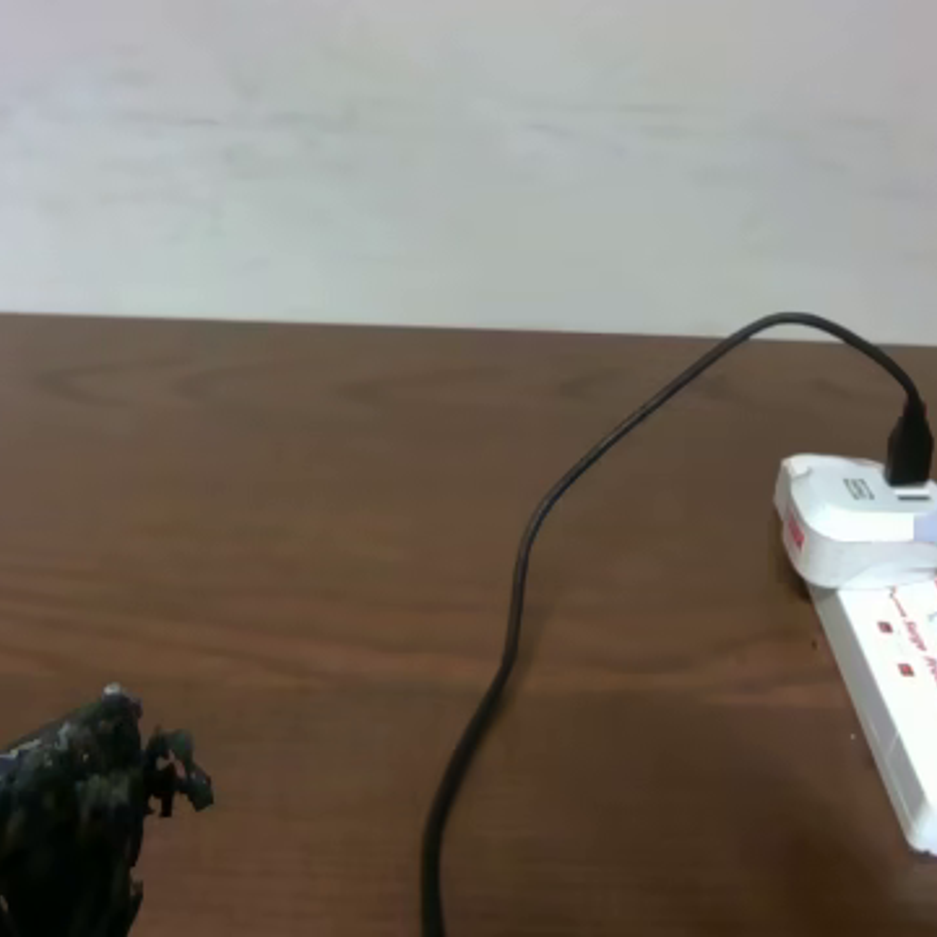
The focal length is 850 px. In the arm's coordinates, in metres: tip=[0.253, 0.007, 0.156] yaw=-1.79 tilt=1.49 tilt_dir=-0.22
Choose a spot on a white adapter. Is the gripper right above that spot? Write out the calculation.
White adapter: pixel (875, 537)
Where the gripper would land: below the picture
Gap right in the picture ≈ 0.128 m
Gap up in the picture ≈ 0.213 m
Picture right, in the arm's axes = (cos(yaw), sin(yaw)) = (cos(-1.79), sin(-1.79)) = (-0.217, -0.976)
Picture up, in the arm's axes = (-sin(yaw), cos(yaw)) = (0.976, -0.217)
Move = gap right · picture right + gap up · picture up = 0.128 · (-0.217, -0.976) + 0.213 · (0.976, -0.217) = (0.180, -0.171) m
New position = tip + move = (0.253, 0.007) + (0.180, -0.171) = (0.433, -0.164) m
Distance to move = √(0.180² + (-0.171)²) = 0.248 m
Lined up (within 0.02 m)? 0.248 ≥ 0.02, so no
